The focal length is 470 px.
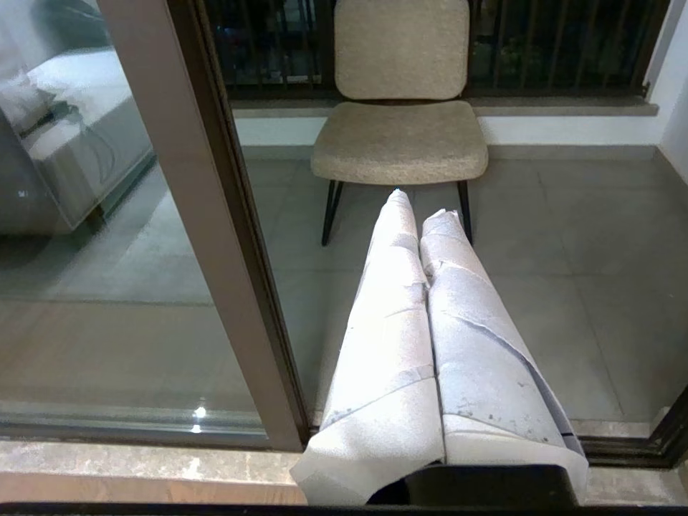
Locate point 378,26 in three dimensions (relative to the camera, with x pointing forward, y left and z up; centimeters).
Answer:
(180.9, -13.7, 89.1)

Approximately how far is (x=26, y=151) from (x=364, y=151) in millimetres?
1097

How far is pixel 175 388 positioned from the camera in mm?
1115

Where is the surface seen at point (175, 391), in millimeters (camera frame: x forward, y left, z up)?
(1130, 396, -319)

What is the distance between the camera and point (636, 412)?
1225mm

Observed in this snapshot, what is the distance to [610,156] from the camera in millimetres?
2072

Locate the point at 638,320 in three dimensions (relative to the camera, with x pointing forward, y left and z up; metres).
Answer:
(1.439, -0.959, -0.204)

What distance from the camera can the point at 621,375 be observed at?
131.3 centimetres

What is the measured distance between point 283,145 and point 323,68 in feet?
1.356

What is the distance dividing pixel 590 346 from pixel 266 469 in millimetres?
1024

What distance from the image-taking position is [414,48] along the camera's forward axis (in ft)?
6.014

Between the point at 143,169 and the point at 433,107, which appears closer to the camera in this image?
the point at 143,169

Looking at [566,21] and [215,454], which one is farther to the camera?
[566,21]

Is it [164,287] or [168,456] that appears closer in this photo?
[164,287]

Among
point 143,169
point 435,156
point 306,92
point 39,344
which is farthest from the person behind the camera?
point 306,92

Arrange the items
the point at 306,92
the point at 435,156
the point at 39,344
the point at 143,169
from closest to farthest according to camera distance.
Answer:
the point at 143,169, the point at 39,344, the point at 435,156, the point at 306,92

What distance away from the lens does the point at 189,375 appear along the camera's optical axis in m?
1.070

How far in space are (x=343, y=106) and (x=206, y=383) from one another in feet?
4.213

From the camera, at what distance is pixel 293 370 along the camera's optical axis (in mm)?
1083

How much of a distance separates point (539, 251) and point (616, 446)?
78.0cm

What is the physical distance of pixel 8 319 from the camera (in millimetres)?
1004

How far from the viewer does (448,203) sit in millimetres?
1942

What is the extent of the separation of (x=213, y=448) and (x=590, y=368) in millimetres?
1101
